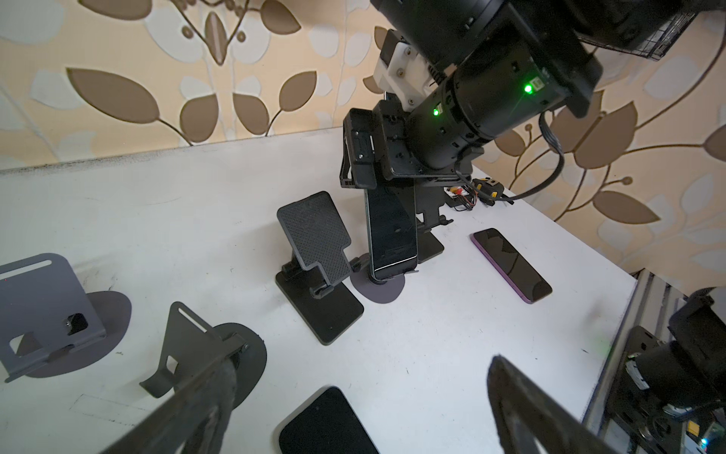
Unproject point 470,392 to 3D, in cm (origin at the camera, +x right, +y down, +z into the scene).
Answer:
(12.9, 18.6, 30.2)

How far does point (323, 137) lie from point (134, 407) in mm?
572

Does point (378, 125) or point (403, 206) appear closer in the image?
point (378, 125)

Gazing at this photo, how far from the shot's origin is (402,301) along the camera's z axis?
368 mm

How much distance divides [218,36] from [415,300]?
1.820 feet

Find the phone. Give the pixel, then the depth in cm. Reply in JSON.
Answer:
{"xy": [392, 232], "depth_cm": 31.9}

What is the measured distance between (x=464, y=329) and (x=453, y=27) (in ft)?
1.111

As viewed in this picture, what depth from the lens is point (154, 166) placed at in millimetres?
451

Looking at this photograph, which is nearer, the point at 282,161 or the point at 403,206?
the point at 403,206

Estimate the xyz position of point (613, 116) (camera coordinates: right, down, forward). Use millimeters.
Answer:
(527, -215, 531)

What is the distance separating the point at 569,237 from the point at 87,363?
814 mm

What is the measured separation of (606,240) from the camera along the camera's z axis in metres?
0.598

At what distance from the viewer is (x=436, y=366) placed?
0.315 meters

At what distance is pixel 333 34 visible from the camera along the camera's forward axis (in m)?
0.585

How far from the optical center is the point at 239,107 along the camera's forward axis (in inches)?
21.99

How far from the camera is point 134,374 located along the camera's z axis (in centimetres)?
24.8

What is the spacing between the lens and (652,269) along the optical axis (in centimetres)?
54.9

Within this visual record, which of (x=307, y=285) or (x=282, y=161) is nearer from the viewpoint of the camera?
(x=307, y=285)
